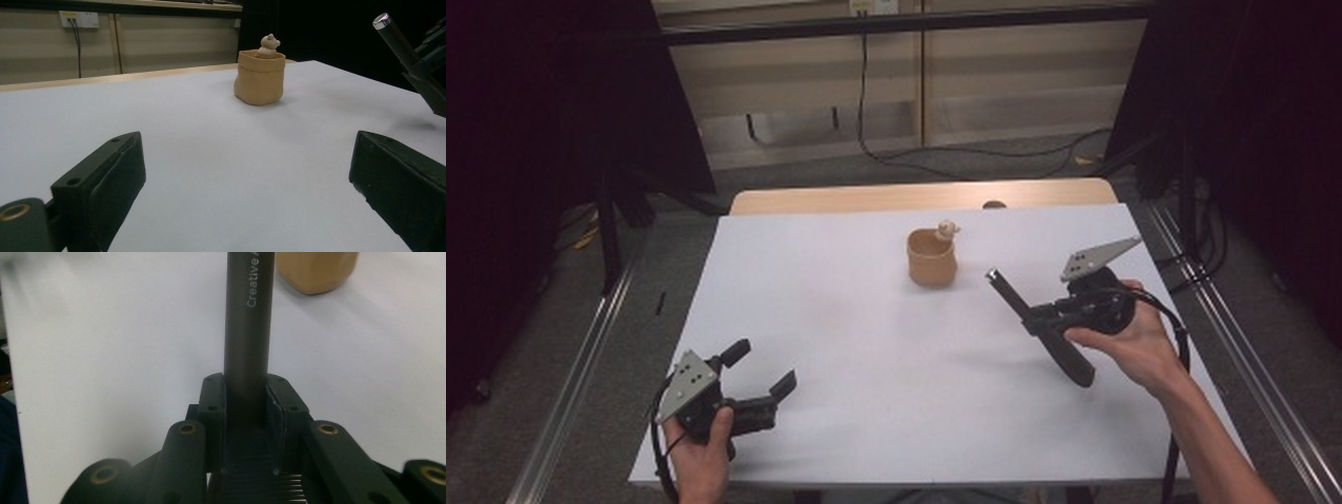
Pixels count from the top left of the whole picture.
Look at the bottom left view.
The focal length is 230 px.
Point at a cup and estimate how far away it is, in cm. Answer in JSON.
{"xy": [316, 269], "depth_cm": 21.7}
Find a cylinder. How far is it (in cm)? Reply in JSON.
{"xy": [247, 320], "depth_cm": 7.2}
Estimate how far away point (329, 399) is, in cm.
19.3
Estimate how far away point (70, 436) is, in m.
0.21
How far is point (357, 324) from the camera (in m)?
0.22
